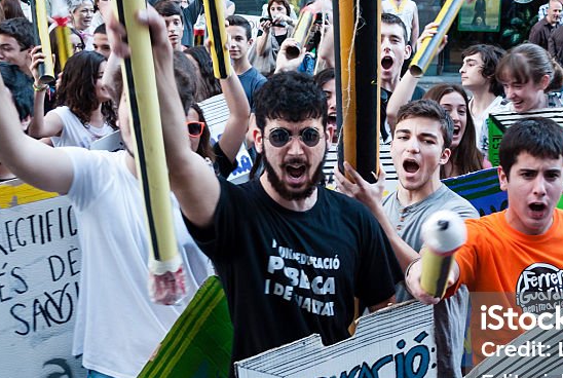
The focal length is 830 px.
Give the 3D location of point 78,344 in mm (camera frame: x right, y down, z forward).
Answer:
(-660, 511, 2770)

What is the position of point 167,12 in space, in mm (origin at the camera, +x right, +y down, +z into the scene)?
(-756, -1185, 5779)

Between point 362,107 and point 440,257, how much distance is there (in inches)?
23.9

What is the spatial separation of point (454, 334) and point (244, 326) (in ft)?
3.11

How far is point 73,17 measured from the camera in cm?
843

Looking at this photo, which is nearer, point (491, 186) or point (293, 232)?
point (293, 232)

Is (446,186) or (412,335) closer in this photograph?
(412,335)

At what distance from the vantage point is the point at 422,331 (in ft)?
7.86

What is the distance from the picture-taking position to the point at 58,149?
2587 millimetres

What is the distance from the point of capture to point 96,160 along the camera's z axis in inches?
104

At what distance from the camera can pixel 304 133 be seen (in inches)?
95.7

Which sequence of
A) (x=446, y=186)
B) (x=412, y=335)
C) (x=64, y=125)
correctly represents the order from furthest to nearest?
1. (x=64, y=125)
2. (x=446, y=186)
3. (x=412, y=335)

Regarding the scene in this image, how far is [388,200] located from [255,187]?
99 centimetres

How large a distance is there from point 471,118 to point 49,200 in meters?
2.22

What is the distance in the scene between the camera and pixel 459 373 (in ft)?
9.68

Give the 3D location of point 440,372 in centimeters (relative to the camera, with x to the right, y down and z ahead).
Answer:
(57, 66, 291)

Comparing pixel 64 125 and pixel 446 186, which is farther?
pixel 64 125

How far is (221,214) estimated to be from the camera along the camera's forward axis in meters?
2.31

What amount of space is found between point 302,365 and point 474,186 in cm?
159

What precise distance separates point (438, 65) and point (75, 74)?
12.9 m

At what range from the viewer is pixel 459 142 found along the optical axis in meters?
4.13

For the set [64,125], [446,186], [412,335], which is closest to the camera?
[412,335]

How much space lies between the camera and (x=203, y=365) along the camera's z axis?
2497 millimetres
